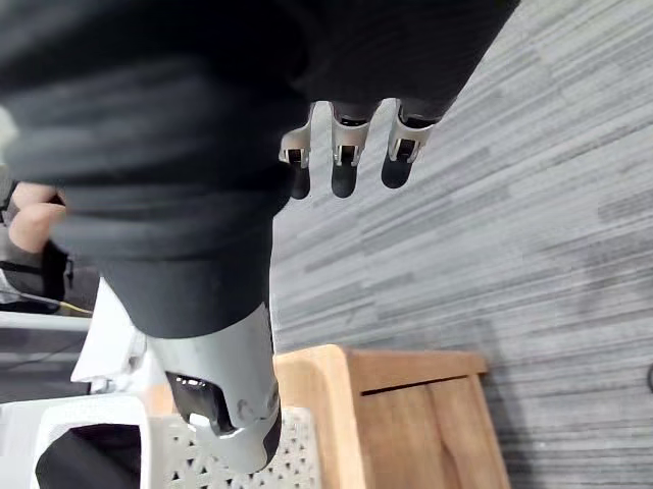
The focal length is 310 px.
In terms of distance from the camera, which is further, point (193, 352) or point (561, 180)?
point (561, 180)

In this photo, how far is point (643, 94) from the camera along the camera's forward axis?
50.9 cm

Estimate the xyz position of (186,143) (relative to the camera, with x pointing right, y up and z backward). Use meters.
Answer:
(-0.017, 0.015, -0.041)

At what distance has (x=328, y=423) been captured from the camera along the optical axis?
0.810 feet

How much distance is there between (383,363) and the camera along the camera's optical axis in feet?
1.062

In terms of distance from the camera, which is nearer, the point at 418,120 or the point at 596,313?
the point at 418,120

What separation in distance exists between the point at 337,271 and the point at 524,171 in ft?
1.616

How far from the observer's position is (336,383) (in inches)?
10.26

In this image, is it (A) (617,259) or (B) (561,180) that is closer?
(A) (617,259)

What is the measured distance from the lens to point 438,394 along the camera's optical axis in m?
0.390

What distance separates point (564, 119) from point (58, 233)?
0.779 metres

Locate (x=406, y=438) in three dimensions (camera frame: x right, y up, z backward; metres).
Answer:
(0.086, -0.178, -0.301)

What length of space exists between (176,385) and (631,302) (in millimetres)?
653

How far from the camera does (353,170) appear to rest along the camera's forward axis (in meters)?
0.170

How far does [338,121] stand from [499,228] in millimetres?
602

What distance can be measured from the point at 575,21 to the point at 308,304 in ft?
2.887

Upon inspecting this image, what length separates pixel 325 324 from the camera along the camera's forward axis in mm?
876

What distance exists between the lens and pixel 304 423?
0.250 meters

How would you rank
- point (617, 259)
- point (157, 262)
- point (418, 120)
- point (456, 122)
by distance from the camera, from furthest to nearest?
point (456, 122) > point (617, 259) > point (418, 120) > point (157, 262)

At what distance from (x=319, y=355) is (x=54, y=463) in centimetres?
24.3

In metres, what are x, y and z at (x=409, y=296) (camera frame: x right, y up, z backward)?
(0.214, -0.096, -0.720)

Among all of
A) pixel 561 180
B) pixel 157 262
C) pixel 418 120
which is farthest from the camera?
pixel 561 180

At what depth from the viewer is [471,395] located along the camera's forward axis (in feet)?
1.555
